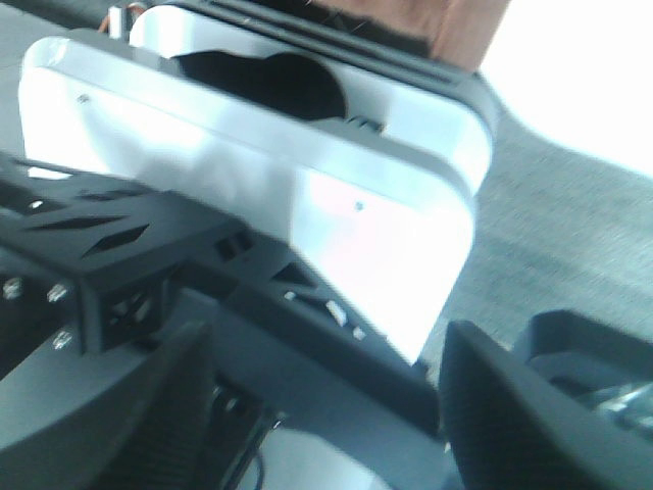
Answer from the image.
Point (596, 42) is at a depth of 0.165 m.
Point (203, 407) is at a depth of 0.111 m.
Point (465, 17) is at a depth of 0.174 m.
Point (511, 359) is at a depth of 0.097 m.
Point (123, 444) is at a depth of 0.070 m.
